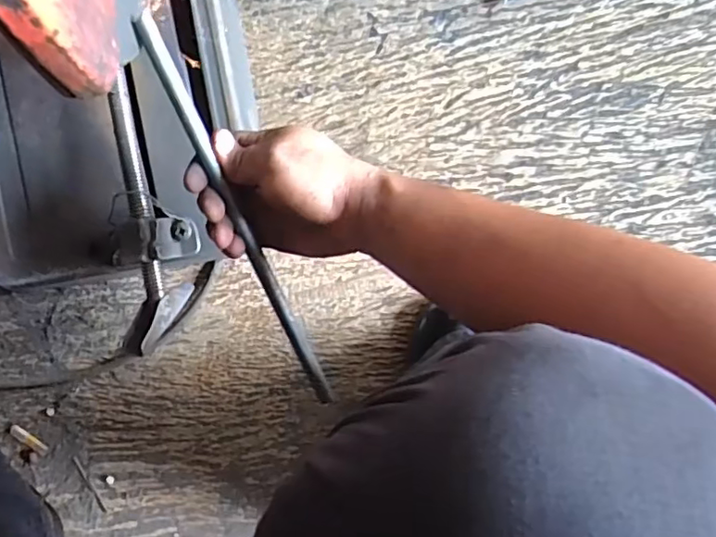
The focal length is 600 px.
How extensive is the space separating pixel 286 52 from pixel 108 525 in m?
0.500

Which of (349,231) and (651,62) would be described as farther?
(651,62)

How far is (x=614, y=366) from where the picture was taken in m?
0.188

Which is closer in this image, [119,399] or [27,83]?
[27,83]

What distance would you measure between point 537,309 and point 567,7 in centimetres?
38.7

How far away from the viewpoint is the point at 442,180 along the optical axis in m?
0.575

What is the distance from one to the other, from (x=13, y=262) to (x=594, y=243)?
1.492 feet

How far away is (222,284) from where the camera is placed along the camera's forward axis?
1.867 feet

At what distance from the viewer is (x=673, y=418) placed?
6.70 inches

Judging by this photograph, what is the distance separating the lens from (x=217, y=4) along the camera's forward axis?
0.491 m

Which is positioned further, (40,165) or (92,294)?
(92,294)

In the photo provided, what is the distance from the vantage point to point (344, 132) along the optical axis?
569 millimetres

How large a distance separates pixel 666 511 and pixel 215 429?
48.8 cm

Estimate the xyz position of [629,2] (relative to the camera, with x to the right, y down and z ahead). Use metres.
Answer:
(0.238, -0.239, 0.575)

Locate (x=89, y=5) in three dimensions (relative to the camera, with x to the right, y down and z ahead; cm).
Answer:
(-10.4, -10.2, 21.9)

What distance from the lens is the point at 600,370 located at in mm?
184

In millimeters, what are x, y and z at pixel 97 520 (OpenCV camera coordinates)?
(-265, 256, 574)

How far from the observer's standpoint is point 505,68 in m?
0.573

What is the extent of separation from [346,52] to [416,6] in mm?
76

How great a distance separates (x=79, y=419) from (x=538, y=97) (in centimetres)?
54.0

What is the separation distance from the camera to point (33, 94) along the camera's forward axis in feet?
1.594

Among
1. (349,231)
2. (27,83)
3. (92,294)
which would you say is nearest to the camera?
(349,231)

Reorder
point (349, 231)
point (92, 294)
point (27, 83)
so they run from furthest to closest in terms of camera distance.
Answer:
point (92, 294) > point (27, 83) > point (349, 231)
